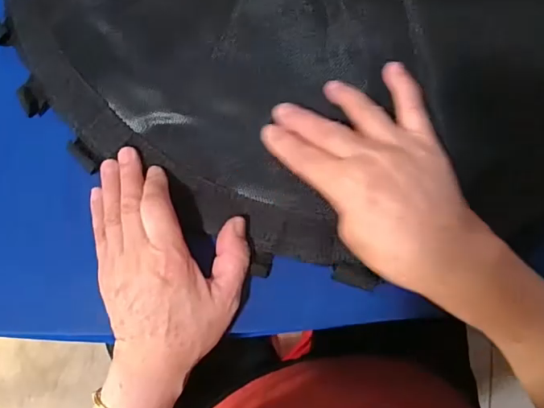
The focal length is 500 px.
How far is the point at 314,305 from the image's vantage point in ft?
1.23

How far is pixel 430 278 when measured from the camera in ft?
0.99

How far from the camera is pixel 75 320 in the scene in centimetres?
38.8

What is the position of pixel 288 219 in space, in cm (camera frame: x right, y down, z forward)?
(1.2, 1.2, 37.2)

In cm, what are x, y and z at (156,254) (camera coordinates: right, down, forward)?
(-8.0, 3.5, 33.7)

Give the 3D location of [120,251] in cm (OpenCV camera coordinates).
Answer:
(-11.0, 3.4, 34.9)

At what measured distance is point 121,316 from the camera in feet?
1.13

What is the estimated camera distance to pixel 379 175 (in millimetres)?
315

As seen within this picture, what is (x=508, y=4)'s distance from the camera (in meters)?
0.39

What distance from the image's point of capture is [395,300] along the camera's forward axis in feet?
1.21

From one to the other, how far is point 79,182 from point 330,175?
8.00 inches

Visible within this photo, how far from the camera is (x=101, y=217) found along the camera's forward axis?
37.0 centimetres

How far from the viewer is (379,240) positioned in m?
0.32
